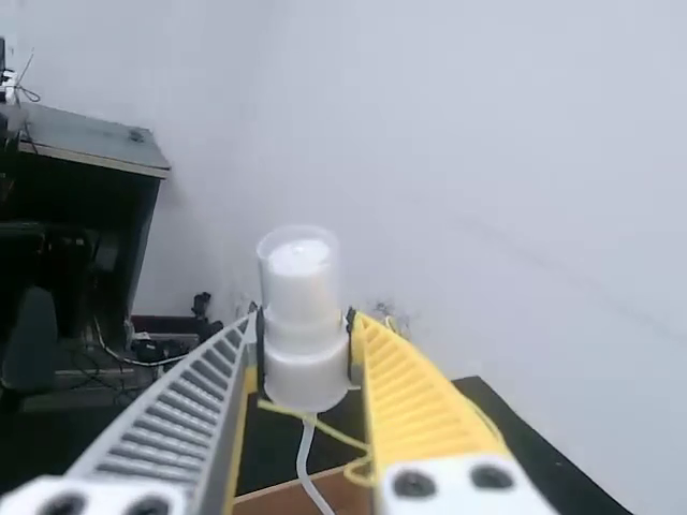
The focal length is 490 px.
The camera sees the point at column 583, row 103 at a depth of 64 centimeters.
In this image, the depth of the point at column 465, row 199 is roughly 79 centimeters.
From the lens, the point at column 40, row 42 is about 129 centimeters away.
Of the point at column 190, row 60 and the point at column 573, row 19, the one farther from the camera is the point at column 190, row 60.
Checking the point at column 684, row 177 against the point at column 89, row 111, the farther from the camera turns out to be the point at column 89, row 111.
